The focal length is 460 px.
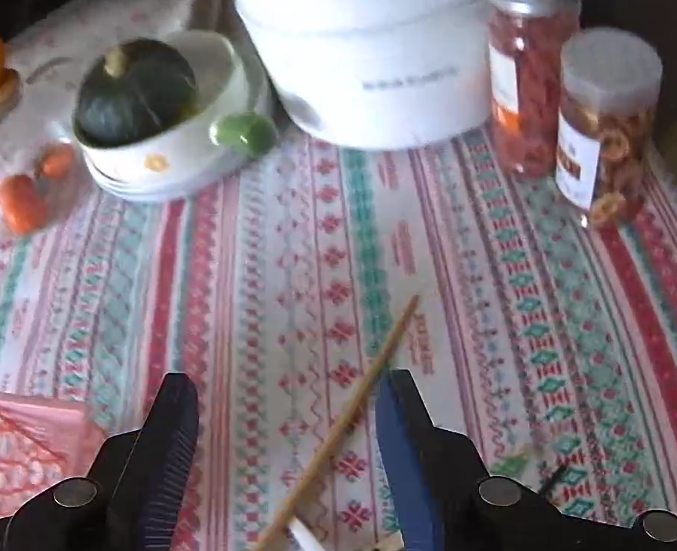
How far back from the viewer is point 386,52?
326 mm

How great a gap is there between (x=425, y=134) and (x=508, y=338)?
165 mm

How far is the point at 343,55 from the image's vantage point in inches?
13.09

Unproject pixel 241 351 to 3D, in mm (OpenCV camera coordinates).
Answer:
(-62, 50, 347)

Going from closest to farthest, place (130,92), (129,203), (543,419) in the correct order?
(543,419), (130,92), (129,203)

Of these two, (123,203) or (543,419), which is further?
(123,203)

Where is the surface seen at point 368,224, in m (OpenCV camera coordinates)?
(0.021, -0.036, 0.385)

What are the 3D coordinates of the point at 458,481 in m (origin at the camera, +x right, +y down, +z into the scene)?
(0.020, 0.034, 0.085)

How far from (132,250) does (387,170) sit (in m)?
0.214

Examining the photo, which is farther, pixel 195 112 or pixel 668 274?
pixel 195 112

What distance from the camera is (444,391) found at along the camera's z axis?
1.002ft

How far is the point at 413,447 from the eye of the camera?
0.307ft

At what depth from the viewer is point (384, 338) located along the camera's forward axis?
33.3 cm

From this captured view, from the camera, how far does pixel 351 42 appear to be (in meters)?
0.323

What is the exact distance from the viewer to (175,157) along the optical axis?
1.276 ft

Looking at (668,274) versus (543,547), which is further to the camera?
(668,274)

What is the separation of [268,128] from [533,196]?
0.643 ft

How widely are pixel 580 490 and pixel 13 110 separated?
19.90 inches

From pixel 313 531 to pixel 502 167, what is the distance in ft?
0.921

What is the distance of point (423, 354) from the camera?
321mm

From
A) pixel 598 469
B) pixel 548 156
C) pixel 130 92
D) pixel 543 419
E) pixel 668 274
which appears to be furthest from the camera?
pixel 130 92

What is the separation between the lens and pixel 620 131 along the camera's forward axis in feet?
0.873

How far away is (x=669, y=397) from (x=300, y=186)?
30.4cm
